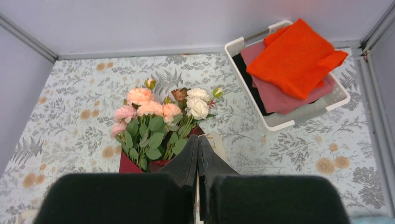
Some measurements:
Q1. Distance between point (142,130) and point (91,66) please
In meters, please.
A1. About 0.434 meters.

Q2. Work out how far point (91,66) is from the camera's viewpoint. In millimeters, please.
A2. About 801 millimeters.

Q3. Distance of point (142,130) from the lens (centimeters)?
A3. About 55.6 centimeters.

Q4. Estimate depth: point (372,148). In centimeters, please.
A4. About 48.6 centimeters.

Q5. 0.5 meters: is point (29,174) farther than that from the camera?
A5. Yep.

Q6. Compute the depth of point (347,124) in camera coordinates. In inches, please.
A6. About 20.5 inches.

